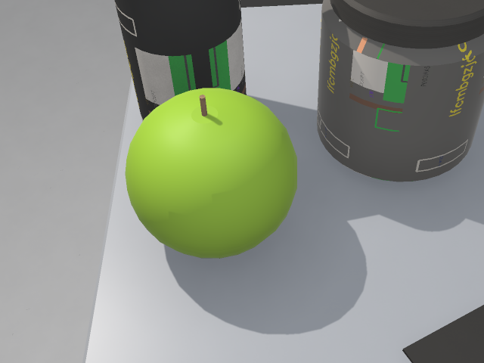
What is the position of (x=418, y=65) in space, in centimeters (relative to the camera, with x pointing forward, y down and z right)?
(28.6, -5.1, 7.8)

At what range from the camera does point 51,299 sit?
122.8 cm

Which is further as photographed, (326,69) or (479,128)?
(479,128)

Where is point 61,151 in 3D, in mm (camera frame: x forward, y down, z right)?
(1493, -69, -415)

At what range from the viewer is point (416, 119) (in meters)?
0.310

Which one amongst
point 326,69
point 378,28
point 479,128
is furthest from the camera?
point 479,128

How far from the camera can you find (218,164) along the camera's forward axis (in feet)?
0.892

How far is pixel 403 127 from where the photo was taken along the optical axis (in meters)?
0.314

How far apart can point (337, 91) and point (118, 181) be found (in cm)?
13.1

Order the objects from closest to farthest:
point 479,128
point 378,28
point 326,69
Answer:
point 378,28
point 326,69
point 479,128

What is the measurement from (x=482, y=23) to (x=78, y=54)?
1575mm

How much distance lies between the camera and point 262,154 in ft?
0.917

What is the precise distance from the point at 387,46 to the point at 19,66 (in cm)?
158.6

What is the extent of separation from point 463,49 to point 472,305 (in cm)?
11.6

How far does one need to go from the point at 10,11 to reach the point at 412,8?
182.5cm

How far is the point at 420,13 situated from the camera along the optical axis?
0.278 m

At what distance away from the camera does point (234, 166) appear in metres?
0.273

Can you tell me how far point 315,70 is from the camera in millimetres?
418

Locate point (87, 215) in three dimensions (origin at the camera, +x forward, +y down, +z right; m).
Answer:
(1.362, 0.071, -0.324)

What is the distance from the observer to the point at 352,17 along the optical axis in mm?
291

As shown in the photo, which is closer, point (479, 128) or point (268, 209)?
point (268, 209)

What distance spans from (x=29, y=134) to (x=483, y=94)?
136.7cm
